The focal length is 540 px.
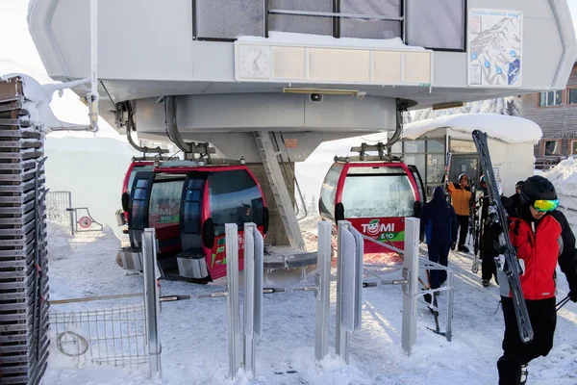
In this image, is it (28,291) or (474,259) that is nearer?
(28,291)

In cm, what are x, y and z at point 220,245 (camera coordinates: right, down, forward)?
(-105, 83, 831)

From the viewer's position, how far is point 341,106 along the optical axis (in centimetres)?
939

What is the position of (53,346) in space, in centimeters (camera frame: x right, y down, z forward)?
(-217, 141, 495)

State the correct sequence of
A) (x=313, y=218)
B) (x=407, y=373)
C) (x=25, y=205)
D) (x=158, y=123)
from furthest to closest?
(x=313, y=218)
(x=158, y=123)
(x=407, y=373)
(x=25, y=205)

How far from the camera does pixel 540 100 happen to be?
28938mm

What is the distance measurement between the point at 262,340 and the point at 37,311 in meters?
2.44

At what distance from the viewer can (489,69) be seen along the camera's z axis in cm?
856

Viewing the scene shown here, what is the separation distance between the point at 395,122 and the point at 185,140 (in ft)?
15.0

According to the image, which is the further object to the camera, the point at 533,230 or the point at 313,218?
the point at 313,218

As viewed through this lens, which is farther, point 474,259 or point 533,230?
point 474,259

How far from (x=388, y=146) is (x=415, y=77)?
2449 millimetres

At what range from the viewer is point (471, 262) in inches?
403

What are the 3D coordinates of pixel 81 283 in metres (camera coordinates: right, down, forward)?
(-3.47, 1.52, 8.98)

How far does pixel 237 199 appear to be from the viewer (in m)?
8.60

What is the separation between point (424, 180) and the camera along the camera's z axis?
1878 cm

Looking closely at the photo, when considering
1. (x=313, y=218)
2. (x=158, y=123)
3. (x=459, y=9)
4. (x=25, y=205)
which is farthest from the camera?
(x=313, y=218)

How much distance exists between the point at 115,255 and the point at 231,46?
5938 millimetres

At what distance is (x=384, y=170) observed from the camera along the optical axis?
9.75 m

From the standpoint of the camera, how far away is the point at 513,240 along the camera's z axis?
4.39 metres

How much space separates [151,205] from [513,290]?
24.0ft

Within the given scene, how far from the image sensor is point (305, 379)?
191 inches

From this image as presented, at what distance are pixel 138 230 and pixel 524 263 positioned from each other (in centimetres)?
661
